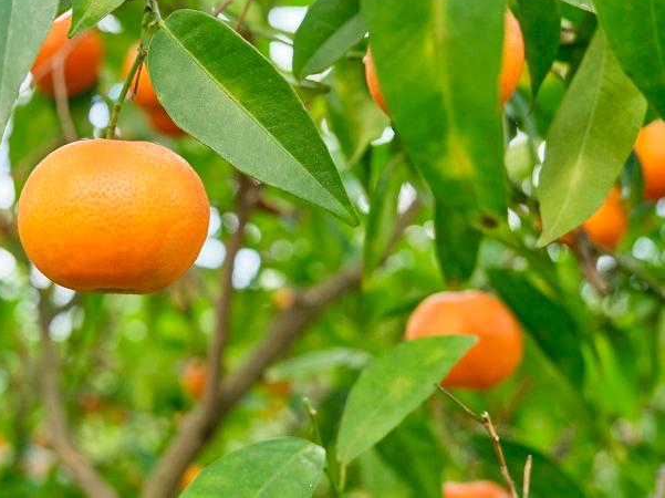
Prompt: The orange seen at (112, 217) less wide than 1in?
Response: no

Prompt: What is the length of the fruit stem seen at (124, 92) at its widest or tallest, whichever is longer, in inches?
Response: 1.5in

Prompt: How far is the orange seen at (112, 217) from where the picture was taken, in inches?
Response: 19.3in

Prompt: Along the viewing direction, how far away is the green leaf seen at (12, 6), in inches?
Response: 16.5in

